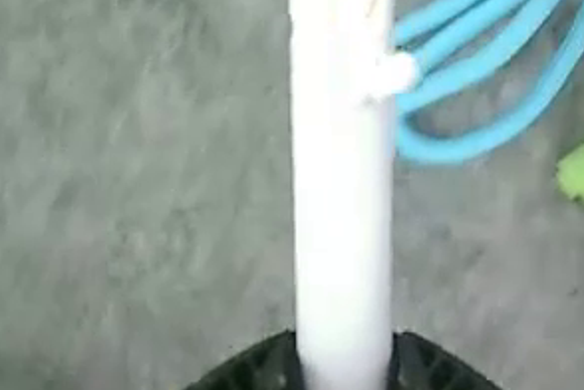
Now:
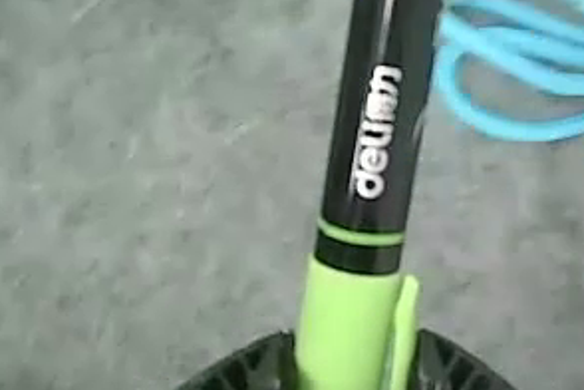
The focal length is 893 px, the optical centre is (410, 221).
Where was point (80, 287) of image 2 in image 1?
[79, 268]
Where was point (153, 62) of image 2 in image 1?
[131, 36]
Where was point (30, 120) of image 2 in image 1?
[9, 102]
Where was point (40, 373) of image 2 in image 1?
[49, 349]
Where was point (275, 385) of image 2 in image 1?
on the gripper
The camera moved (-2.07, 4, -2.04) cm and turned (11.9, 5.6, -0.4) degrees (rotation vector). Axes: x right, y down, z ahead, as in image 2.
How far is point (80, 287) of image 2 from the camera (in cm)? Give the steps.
Match in image 1: (79, 268)
Lens distortion: small
With the camera's turn undone = (79, 268) rotated by (-11.9, -5.6, 0.4) degrees = (-39, 462)
Parallax in y = 462 − 287 = 175 px
Pixels from centre = 462 − 221 = 241 px
Depth = (focal length × move down − pixels from centre × move ahead) ÷ parallax = (893 × 4 − 241 × (-2.04)) ÷ 175 = (3572 − (-491.64)) ÷ 175 = 4063.64 ÷ 175 = 23.2 cm
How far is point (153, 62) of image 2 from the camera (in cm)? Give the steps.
Match in image 1: (131, 36)
Lens distortion: small
With the camera's turn undone = (131, 36) rotated by (-11.9, -5.6, 0.4) degrees = (40, 219)
Parallax in y = 219 − 62 = 157 px
Pixels from centre = 219 − 221 = -2 px
Depth = (focal length × move down − pixels from centre × move ahead) ÷ parallax = (893 × 4 − (-2) × (-2.04)) ÷ 157 = (3572 − 4.08) ÷ 157 = 3567.92 ÷ 157 = 22.7 cm
